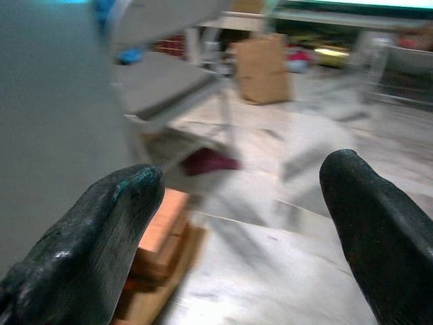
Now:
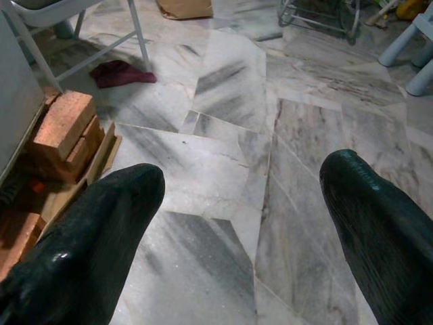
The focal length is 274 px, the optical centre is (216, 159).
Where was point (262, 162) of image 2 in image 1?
hidden
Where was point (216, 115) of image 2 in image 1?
[306, 206]
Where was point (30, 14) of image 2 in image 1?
[144, 124]
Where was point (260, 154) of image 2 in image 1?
hidden
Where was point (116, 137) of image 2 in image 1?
[201, 231]
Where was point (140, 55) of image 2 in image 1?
[224, 141]
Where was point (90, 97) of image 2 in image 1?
[184, 194]
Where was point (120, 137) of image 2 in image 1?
[206, 231]
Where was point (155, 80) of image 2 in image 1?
[239, 167]
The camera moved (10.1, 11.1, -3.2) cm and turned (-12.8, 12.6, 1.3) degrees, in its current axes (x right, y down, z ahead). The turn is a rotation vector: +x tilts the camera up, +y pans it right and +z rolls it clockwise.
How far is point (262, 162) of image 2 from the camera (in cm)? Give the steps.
Same point in image 1: hidden, so can't triangulate
Depth: about 100.3 cm
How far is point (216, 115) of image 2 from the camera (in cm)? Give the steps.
Same point in image 1: (306, 206)
Lens distortion: small
Corrected for the turn = (306, 206) rotated by (12.8, -12.6, -1.3) degrees = (242, 142)
Parallax in y = 142 - 115 = 27 px
Pixels from centre = 142 - 159 = -17 px
Depth = (focal length * move down - pixels from centre * move ahead) / parallax = (274 * 11.1 - (-17) * (-3.2)) / 27 = (3041.4 - 54.4) / 27 = 2987 / 27 = 110.6 cm
